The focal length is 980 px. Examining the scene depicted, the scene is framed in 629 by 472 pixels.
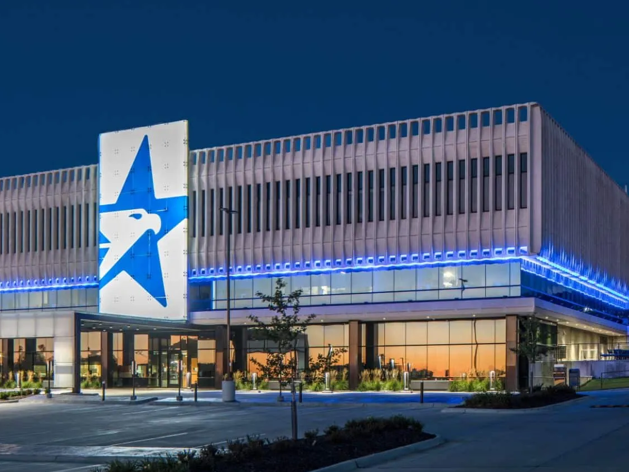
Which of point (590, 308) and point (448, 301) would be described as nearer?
point (448, 301)

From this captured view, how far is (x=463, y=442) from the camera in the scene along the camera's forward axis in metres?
25.2

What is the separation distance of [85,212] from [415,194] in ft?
84.5

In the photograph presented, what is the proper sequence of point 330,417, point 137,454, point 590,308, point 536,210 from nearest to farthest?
1. point 137,454
2. point 330,417
3. point 536,210
4. point 590,308

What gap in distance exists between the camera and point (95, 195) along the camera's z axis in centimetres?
7095

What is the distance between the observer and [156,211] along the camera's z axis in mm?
67867

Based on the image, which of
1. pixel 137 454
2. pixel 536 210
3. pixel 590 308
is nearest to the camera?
pixel 137 454

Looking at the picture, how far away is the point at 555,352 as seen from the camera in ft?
217

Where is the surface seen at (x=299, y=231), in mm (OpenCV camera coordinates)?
(-968, -274, 63751)

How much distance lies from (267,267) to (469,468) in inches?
1797

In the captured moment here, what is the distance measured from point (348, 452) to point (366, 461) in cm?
65

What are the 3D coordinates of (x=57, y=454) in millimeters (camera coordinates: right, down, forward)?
(-6252, 5319, 23546)

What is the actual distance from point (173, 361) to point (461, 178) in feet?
86.3

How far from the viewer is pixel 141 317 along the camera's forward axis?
6209 cm

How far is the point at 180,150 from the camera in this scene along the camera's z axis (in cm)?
6740

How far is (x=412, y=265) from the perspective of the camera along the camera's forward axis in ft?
197

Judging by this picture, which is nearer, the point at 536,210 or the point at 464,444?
the point at 464,444

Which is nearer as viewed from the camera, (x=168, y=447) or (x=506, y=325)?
(x=168, y=447)

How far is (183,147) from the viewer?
6734 cm

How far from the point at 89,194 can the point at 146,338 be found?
11.4 meters

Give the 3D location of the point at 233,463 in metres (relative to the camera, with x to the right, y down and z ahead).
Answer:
(-1.55, 4.36, 18.72)

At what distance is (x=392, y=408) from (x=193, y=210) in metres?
32.0

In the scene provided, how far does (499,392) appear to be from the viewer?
38970 mm
